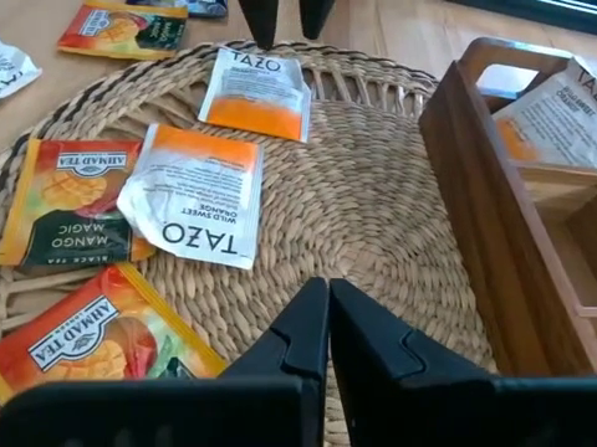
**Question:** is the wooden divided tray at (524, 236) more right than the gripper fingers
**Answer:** yes

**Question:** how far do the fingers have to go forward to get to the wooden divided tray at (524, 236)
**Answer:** about 74 millimeters

